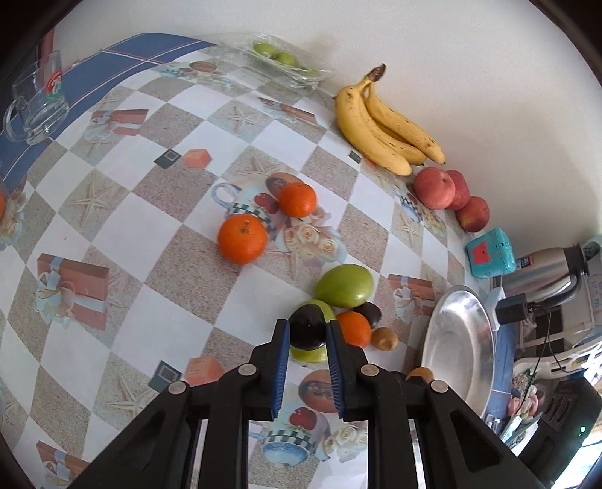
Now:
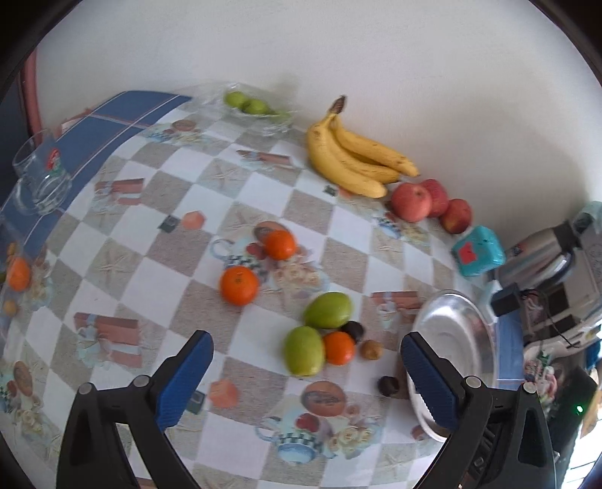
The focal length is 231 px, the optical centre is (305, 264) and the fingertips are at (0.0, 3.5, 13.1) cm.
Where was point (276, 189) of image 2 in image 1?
[298, 141]
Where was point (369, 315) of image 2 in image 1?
[384, 299]
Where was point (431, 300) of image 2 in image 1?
[448, 294]
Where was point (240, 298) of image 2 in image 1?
[242, 254]
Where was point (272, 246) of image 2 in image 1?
[289, 198]
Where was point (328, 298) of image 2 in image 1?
[348, 271]
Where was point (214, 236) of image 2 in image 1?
[218, 178]
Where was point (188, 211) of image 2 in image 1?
[192, 148]
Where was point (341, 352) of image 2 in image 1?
[355, 337]
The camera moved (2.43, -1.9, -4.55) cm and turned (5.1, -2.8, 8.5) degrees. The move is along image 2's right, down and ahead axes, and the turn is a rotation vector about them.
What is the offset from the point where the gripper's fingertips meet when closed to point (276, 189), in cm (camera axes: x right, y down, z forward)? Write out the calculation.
Same point in image 1: (298, 141)
Lens distortion: too large to triangulate
Depth by eye ≈ 32.3 cm
Right of the camera ≈ -4.1 cm
Down from the camera ≈ -11.1 cm
From the fingertips = (right, down, depth) - fingertips = (-4.1, -11.1, 32.3) - (0.0, 3.5, 13.1) = (-4.1, -14.6, 19.2) cm
Between the fingers? no
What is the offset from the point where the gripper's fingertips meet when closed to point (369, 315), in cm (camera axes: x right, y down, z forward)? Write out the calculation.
Same point in image 1: (384, 299)
Lens distortion: small
With the camera's turn undone = (384, 299) rotated by (-5.1, 2.8, -8.5) degrees = (404, 308)
Shift in x = 404 - 369 = 35 px
Pixels from centre = 404 - 305 = 99 px
Depth = (focal length · move right - pixels from centre · move ahead) / shift = (231 · 2.43 - 99 · (-4.55)) / 35 = (561.33 - (-450.45)) / 35 = 1011.78 / 35 = 28.9 cm
Right of the camera ≈ 8.4 cm
Down from the camera ≈ 6.6 cm
From the fingertips = (right, down, depth) - fingertips = (8.4, 6.6, 28.9) - (0.0, 3.5, 13.1) = (8.4, 3.1, 15.8) cm
Between the fingers? no
